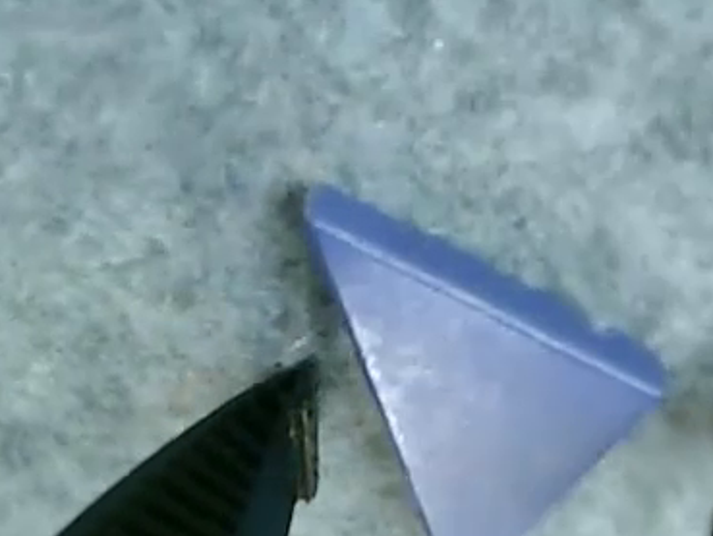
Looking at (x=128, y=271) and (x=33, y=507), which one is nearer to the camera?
(x=128, y=271)

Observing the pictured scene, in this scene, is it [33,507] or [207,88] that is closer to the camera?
[207,88]

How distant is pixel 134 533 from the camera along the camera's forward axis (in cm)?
9.3

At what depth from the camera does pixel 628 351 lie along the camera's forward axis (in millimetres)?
106

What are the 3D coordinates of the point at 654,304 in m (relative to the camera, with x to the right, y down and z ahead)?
(0.035, 0.004, 0.105)

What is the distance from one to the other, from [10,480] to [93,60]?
6.7 centimetres

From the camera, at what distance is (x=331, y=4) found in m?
0.09

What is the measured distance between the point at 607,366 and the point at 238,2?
59mm

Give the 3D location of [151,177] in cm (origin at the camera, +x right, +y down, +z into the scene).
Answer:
(-2.4, -1.1, 10.1)

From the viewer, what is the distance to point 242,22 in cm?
9.1

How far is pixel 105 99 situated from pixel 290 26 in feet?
0.07

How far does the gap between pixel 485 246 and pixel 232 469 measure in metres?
0.04

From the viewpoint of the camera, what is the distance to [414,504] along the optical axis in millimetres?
118

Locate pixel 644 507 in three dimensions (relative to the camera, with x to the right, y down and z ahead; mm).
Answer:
(40, 33, 122)

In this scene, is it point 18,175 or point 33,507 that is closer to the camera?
point 18,175

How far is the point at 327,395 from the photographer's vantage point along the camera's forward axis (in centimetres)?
11.6

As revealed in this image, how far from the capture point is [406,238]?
0.328 ft

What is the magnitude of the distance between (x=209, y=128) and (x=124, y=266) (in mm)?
22

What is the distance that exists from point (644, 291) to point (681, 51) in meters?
0.03

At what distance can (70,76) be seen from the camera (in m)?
0.10

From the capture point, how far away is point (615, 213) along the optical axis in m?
0.10
